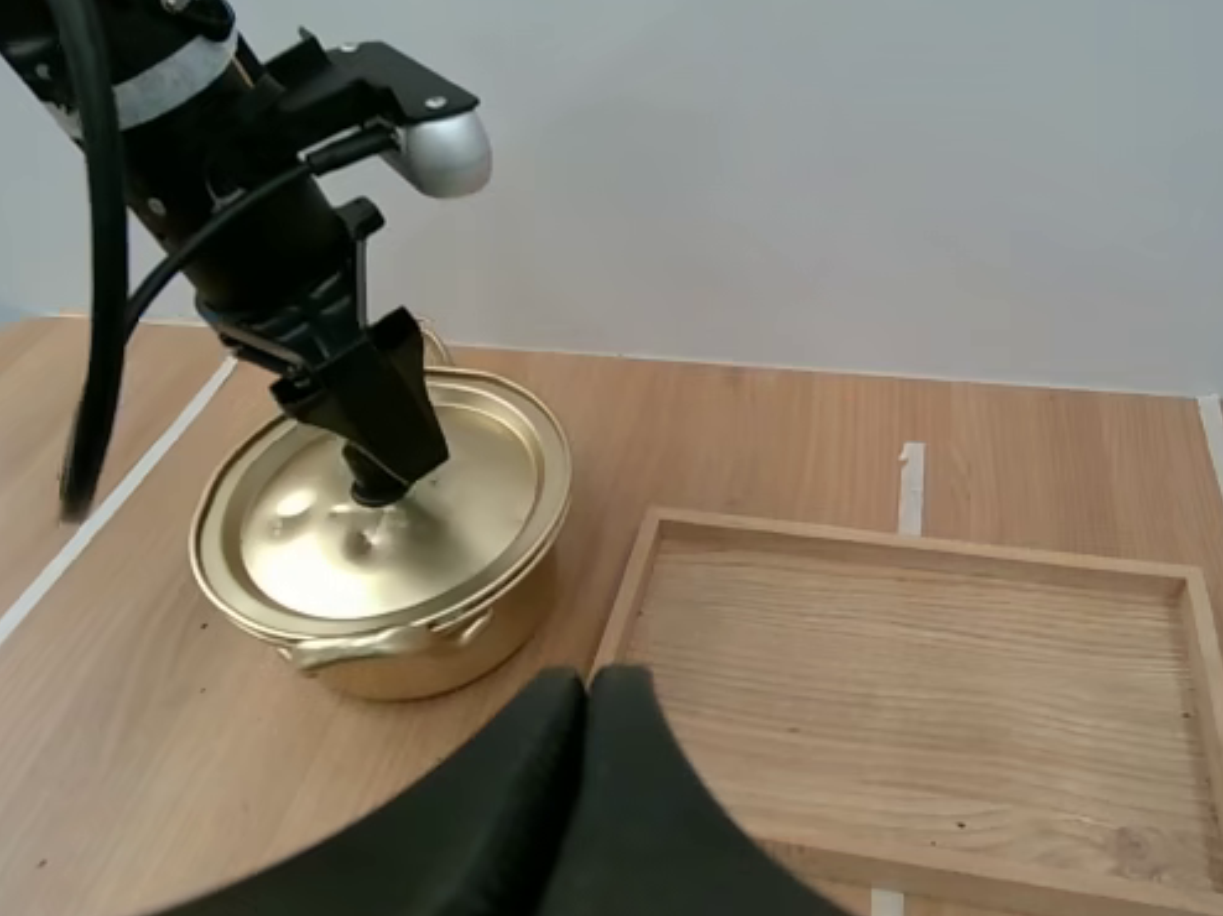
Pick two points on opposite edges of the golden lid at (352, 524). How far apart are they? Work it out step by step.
True span: about 16.7 cm
Edges: (196, 576), (567, 454)
Apparent span = sqrt((567 - 196)^2 + (576 - 454)^2) = 391 px
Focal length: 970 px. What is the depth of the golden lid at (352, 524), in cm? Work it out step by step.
Distance from the camera = focal length * true span / apparent span = 970 * 16.7 / 391 = 41.4 cm
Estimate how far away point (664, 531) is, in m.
0.485
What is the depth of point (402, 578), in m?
0.399
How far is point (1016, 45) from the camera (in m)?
0.441
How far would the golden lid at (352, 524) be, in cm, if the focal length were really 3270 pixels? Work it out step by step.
Distance from the camera = focal length * true span / apparent span = 3270 * 16.7 / 391 = 139.7 cm
